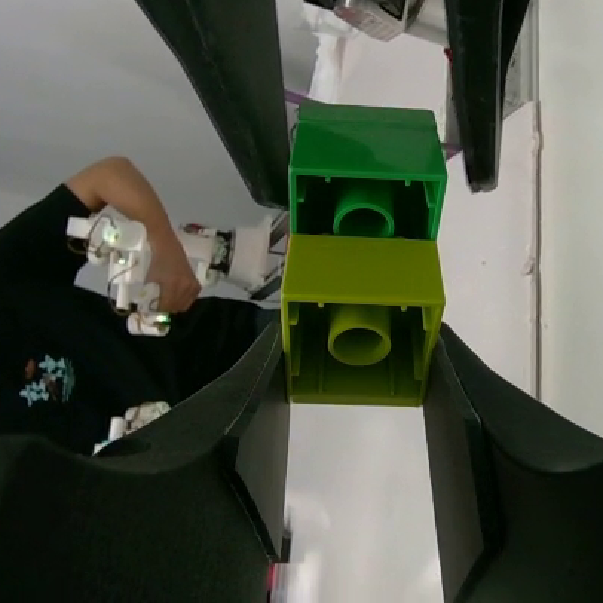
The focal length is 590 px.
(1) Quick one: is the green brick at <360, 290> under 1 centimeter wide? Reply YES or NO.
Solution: NO
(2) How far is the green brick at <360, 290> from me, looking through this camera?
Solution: Somewhere near 11.2 centimeters.
